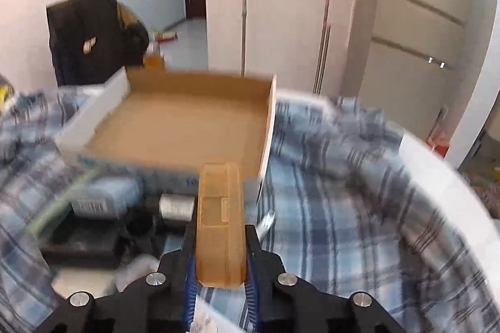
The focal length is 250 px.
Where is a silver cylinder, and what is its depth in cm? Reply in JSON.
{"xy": [175, 206], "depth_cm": 22.2}
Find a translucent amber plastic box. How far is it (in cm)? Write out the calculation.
Location: (220, 221)
Endpoints: (196, 226), (244, 225)
Apparent size = sqrt((244 - 196)^2 + (226 - 225)^2) = 48 px
True size ≈ 2.0 cm
Depth = focal length * true size / apparent size = 250 * 2.0 / 48 = 10.4 cm
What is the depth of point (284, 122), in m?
0.319
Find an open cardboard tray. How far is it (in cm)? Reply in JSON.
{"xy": [185, 123], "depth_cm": 32.9}
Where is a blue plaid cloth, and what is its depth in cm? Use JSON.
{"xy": [360, 221], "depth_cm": 21.9}
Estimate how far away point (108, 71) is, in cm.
133.8
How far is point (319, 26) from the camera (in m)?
1.288
